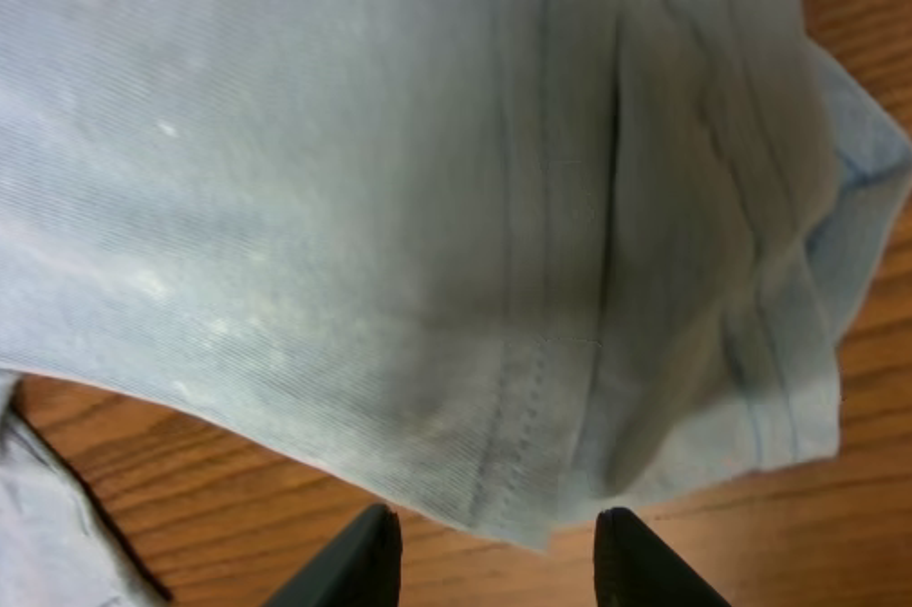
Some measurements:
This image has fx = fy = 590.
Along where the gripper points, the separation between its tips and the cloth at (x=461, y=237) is 52 mm.
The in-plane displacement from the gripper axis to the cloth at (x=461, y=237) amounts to 7 mm left and 35 mm up.
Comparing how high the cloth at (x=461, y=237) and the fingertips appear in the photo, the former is higher.
